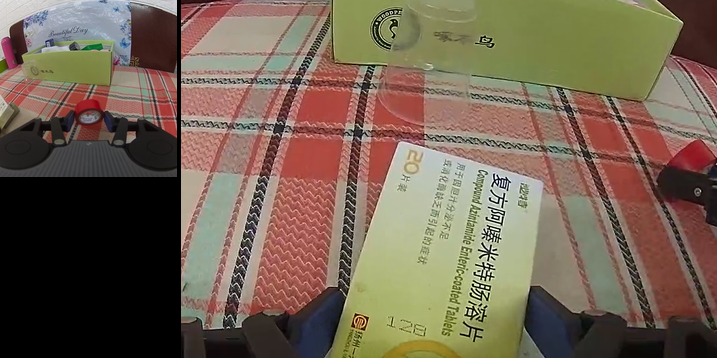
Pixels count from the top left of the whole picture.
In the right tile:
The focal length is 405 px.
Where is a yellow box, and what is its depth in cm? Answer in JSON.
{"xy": [439, 290], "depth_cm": 13.1}
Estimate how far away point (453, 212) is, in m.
0.144
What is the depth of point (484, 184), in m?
0.153
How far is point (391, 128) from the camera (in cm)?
25.5
